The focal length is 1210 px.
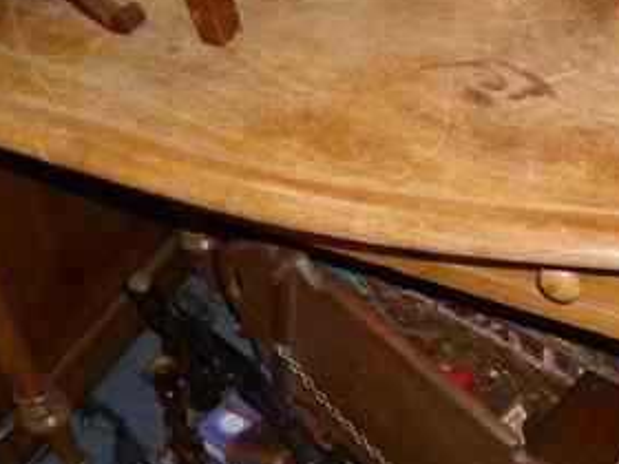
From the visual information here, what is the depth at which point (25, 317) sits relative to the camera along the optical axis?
1578 mm

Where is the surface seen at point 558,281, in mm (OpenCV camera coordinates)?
(167, 33, 801)

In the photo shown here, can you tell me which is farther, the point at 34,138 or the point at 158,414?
the point at 158,414

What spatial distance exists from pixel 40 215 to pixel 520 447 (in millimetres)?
720

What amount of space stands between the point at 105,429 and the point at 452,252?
3.56 ft

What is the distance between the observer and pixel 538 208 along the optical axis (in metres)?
0.71

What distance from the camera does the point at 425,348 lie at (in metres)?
1.35

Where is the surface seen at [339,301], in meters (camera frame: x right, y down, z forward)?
(0.03, 0.07, 1.16)

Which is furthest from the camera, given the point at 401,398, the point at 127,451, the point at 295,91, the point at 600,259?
the point at 127,451

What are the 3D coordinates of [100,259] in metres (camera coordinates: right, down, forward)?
(-0.28, 0.04, 1.68)

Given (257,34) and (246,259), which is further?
(246,259)

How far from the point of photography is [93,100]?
34.6 inches

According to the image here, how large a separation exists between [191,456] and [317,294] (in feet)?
1.43

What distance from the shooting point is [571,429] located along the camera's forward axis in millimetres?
1216

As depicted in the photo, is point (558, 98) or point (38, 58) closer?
point (558, 98)

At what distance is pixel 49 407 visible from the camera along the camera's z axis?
154cm

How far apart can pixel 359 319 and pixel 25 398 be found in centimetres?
56

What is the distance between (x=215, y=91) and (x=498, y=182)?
0.75ft

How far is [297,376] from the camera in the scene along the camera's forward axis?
49.0 inches

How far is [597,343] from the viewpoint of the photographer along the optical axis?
1346mm

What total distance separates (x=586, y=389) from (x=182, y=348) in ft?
1.58

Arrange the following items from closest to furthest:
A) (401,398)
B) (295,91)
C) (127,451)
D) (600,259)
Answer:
(600,259)
(295,91)
(401,398)
(127,451)

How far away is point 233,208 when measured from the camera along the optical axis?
2.61 ft
